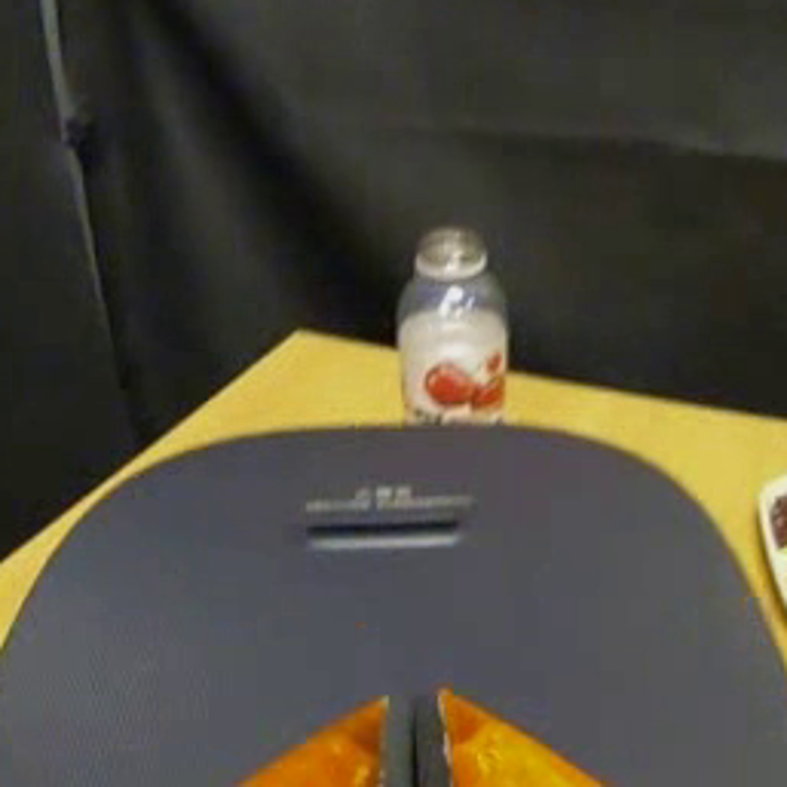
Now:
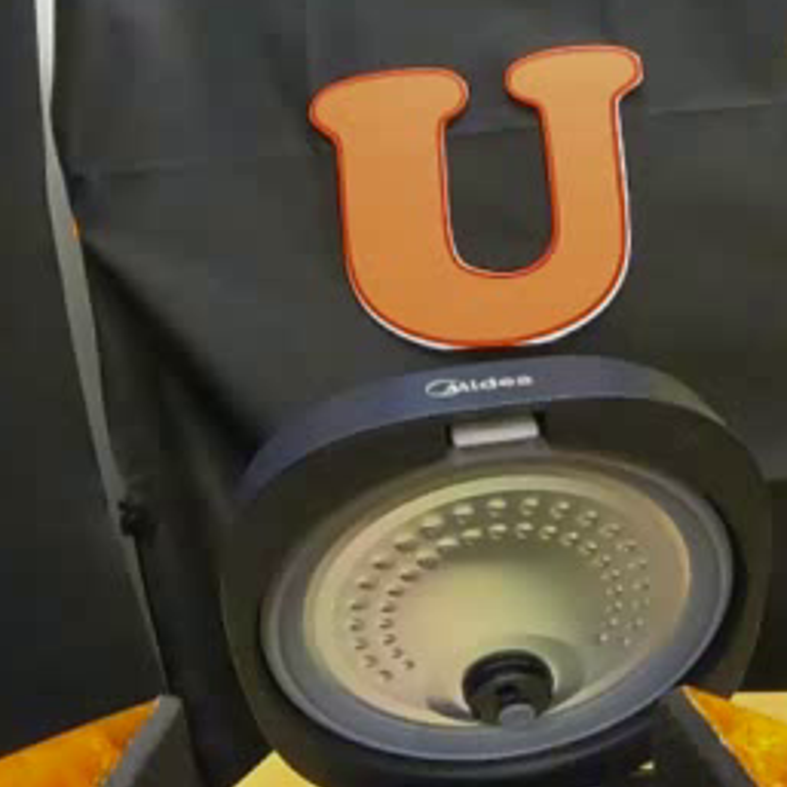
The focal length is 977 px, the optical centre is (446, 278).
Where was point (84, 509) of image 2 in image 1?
[28, 130]
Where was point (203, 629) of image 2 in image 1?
[151, 271]
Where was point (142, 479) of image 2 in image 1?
[93, 99]
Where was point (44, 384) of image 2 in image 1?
out of view
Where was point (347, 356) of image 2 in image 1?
out of view
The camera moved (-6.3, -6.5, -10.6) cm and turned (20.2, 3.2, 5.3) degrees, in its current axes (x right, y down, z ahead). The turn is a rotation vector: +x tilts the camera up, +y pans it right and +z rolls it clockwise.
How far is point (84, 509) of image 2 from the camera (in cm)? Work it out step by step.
In image 1: (28, 130)
Lens distortion: too large to triangulate
Depth ≈ 94.4 cm
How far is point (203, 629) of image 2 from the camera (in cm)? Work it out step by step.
In image 1: (151, 271)
Lens distortion: too large to triangulate
Depth ≈ 100.2 cm
